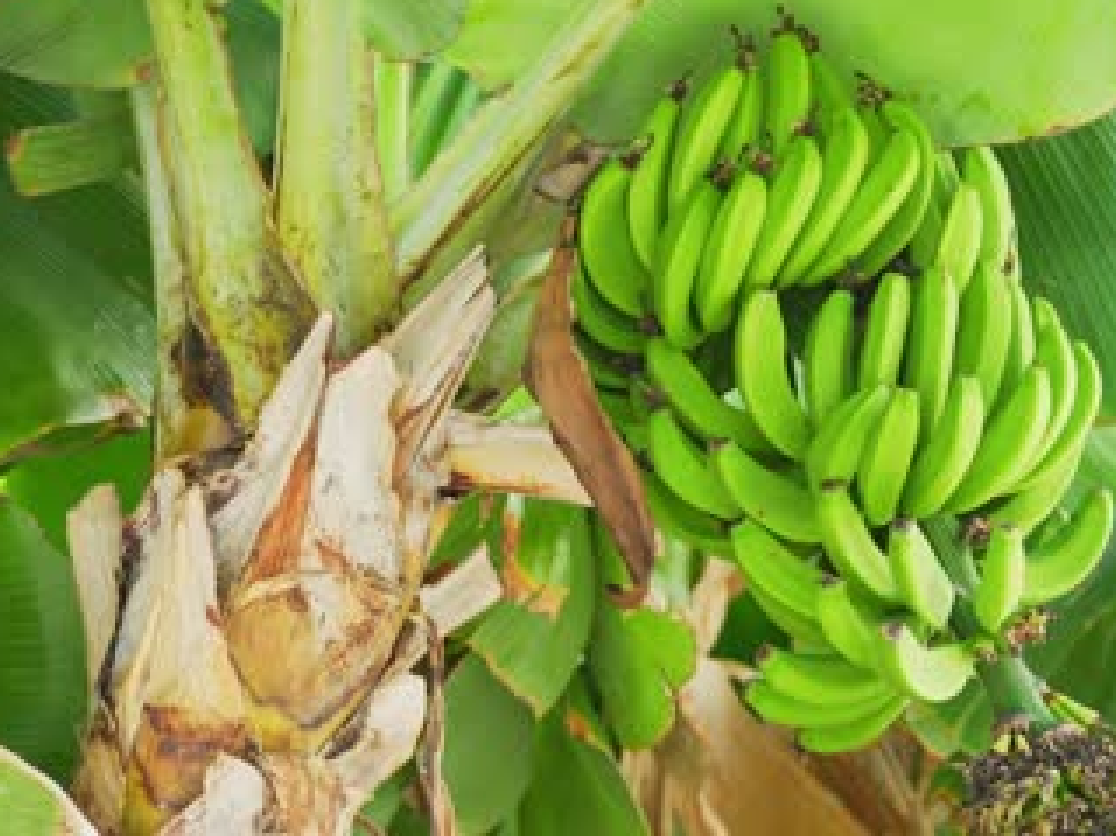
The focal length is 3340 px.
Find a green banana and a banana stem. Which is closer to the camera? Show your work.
Green banana: pixel (652, 180), depth ≈ 302.9 cm
Banana stem: pixel (1005, 666), depth ≈ 275.1 cm
Depths: 275.1 < 302.9
Answer: banana stem
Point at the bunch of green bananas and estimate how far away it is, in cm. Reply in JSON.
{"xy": [855, 390], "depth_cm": 292.5}
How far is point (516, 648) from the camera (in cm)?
329.3
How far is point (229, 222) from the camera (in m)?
2.961
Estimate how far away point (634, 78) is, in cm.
321.7
